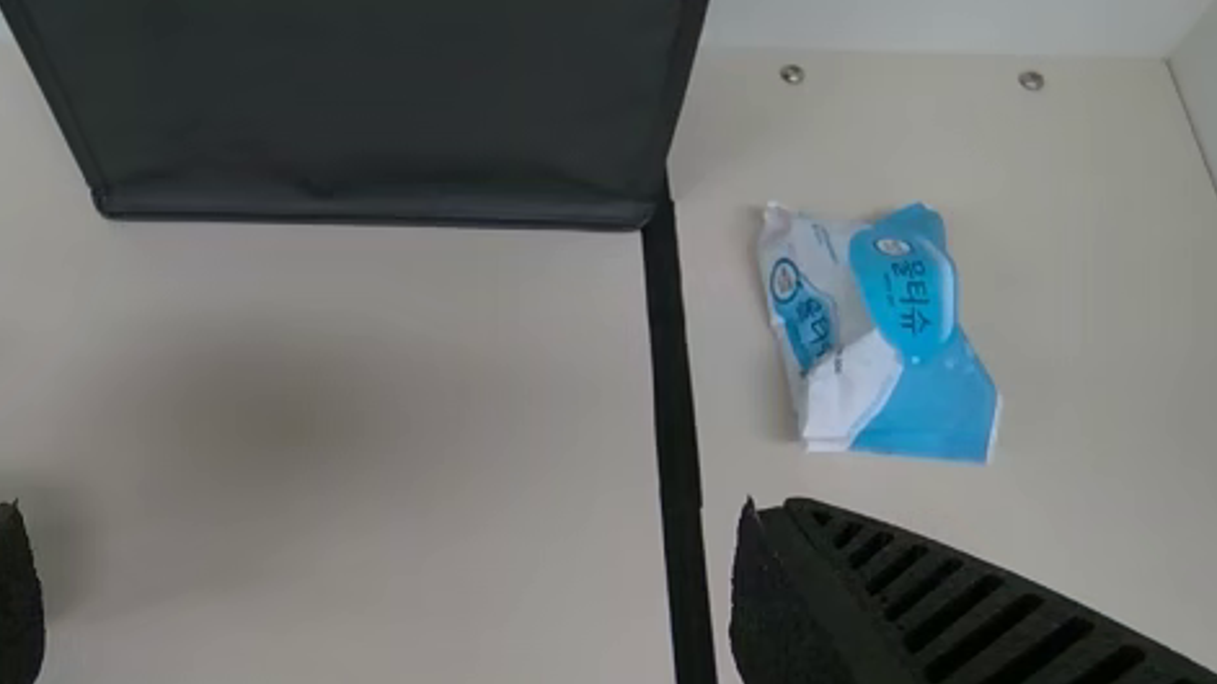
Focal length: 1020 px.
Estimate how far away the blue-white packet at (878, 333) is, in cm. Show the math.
Physical span ≈ 7.8 cm
Opposite edges: (784, 358), (956, 313)
Apparent span = √((956 − 784)² + (358 − 313)²) = 178 px
Depth = focal length × physical span ÷ apparent span = 1020 × 7.8 ÷ 178 = 44.7 cm
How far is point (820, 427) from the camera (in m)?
0.46
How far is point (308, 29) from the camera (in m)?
0.43
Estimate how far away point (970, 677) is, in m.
0.08
